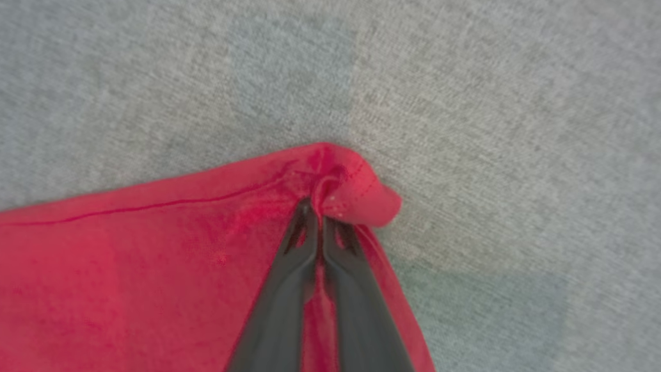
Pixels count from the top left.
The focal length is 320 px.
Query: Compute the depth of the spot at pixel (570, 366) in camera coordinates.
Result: About 0.110 m.
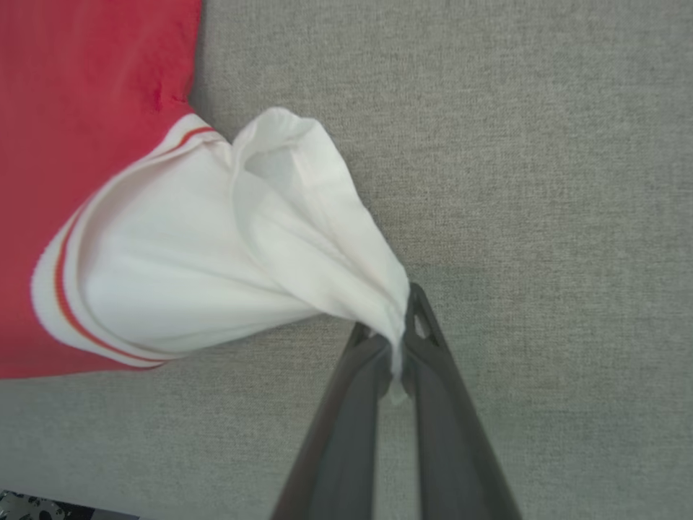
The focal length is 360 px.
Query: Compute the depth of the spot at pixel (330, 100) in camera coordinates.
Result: About 0.157 m.
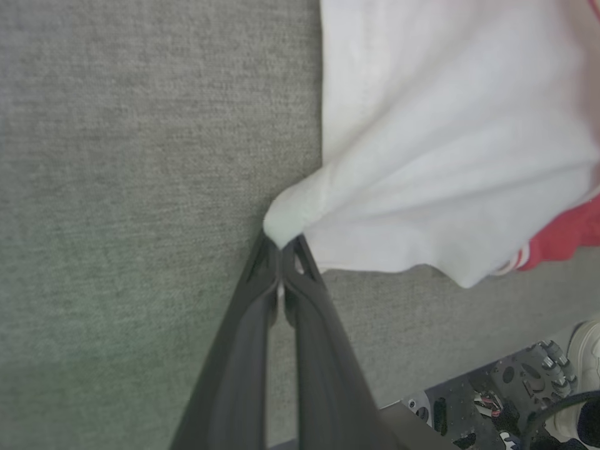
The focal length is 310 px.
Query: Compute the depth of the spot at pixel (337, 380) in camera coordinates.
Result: About 0.061 m.
